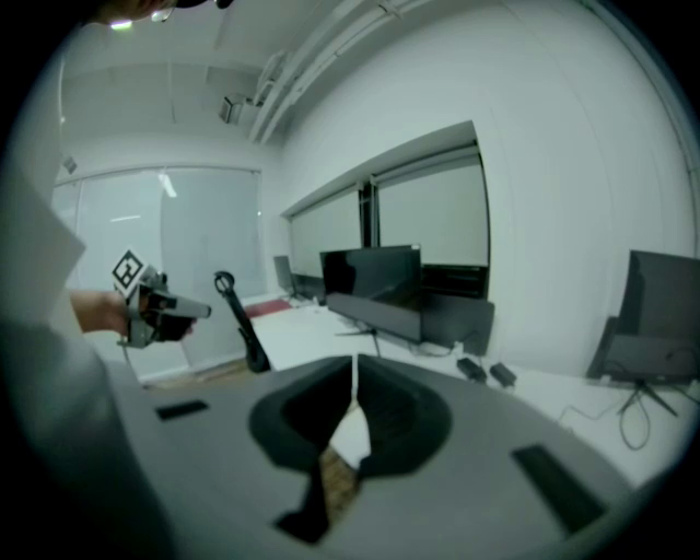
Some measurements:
Measured from the camera, the spot at pixel (x=385, y=283) is 0.622 metres away.
Measured from the camera, the spot at pixel (x=489, y=230) is 0.671 metres away.
Measured from the camera, the spot at pixel (x=475, y=252) is 0.737 metres away.
Measured from the camera, the spot at pixel (x=360, y=140) is 0.923 metres away.
Measured from the camera, the spot at pixel (x=280, y=131) is 1.923 metres away.
